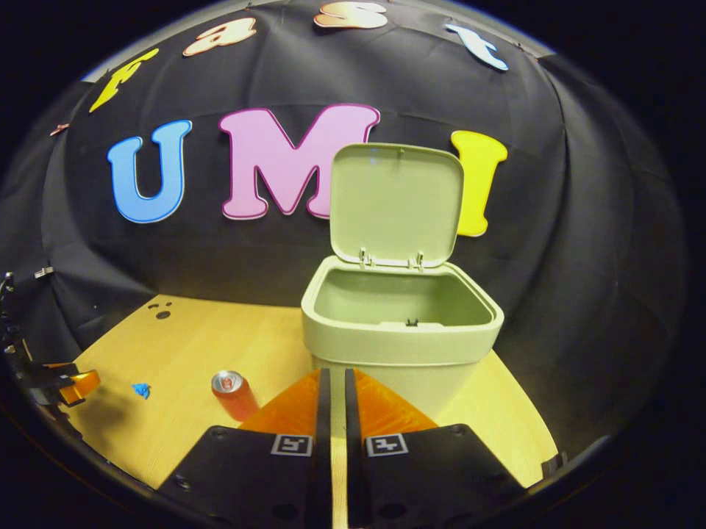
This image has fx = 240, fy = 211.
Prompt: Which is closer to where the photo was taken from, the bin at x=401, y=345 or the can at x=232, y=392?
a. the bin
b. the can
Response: a.

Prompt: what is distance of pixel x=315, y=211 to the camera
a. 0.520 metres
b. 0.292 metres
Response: a.

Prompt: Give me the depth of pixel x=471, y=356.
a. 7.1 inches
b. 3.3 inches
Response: a.

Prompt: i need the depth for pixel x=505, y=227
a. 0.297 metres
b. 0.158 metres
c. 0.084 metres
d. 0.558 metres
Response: d.

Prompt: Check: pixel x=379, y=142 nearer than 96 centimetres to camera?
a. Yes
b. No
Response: a.

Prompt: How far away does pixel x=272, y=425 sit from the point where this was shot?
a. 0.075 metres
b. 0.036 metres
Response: a.

